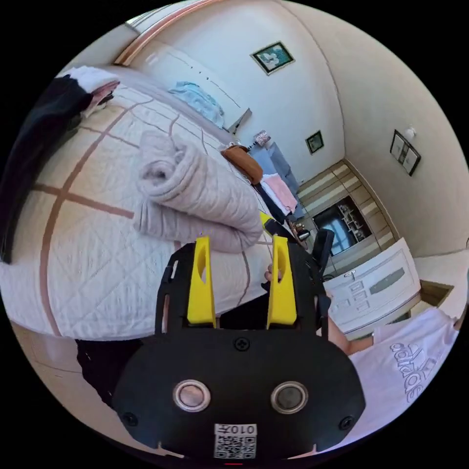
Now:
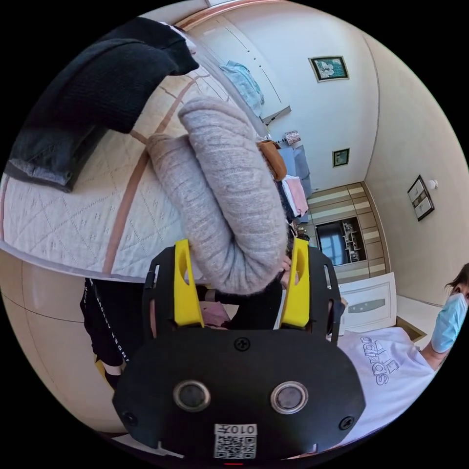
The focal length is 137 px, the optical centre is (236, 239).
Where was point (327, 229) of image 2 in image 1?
[325, 217]
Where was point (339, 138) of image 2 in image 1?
[306, 123]
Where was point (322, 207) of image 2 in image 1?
[313, 197]
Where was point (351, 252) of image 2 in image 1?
[355, 232]
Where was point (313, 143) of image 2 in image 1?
[284, 137]
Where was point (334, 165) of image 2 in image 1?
[311, 152]
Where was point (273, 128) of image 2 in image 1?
[241, 135]
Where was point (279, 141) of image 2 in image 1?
[251, 146]
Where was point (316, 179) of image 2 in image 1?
[299, 171]
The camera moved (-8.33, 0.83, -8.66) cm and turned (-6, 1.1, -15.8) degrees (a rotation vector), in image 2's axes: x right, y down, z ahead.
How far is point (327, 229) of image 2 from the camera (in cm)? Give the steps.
Match in image 1: (325, 217)
Lens distortion: too large to triangulate
Depth ≈ 378.2 cm
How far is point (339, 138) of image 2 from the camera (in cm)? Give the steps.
Match in image 1: (306, 123)
Lens distortion: too large to triangulate
Depth ≈ 195.1 cm
